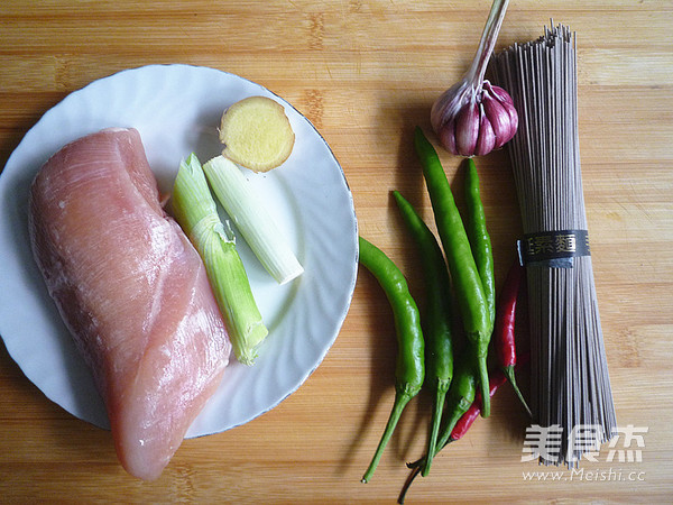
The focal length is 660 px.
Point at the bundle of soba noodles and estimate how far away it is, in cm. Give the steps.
Position in the image: (558, 250)
Edges: (544, 31), (574, 462)
Span in the image = sqrt((574 - 544)^2 + (462 - 31)^2) = 432 px
True span: about 21.5 cm
Depth = focal length * true span / span in the image = 660 * 21.5 / 432 = 32.8 cm
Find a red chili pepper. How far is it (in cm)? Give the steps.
Position in the image: (508, 327)
Edges: (514, 262), (528, 414)
Span in the image = sqrt((528 - 514)^2 + (414 - 262)^2) = 153 px
True span: about 7.8 cm
Depth = focal length * true span / span in the image = 660 * 7.8 / 153 = 33.6 cm
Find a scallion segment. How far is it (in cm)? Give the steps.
Position in the image: (219, 259)
Edges: (181, 163), (252, 363)
Span in the image = sqrt((252 - 181)^2 + (363 - 163)^2) = 212 px
True span: about 10.2 cm
Depth = focal length * true span / span in the image = 660 * 10.2 / 212 = 31.8 cm
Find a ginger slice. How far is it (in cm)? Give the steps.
Position in the image: (257, 134)
Edges: (231, 106), (282, 163)
Span in the image = sqrt((282 - 231)^2 + (163 - 106)^2) = 76 px
True span: about 3.7 cm
Depth = focal length * true span / span in the image = 660 * 3.7 / 76 = 32.1 cm
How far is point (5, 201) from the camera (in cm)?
32.1
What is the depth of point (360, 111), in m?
0.354
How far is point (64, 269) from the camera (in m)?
0.303
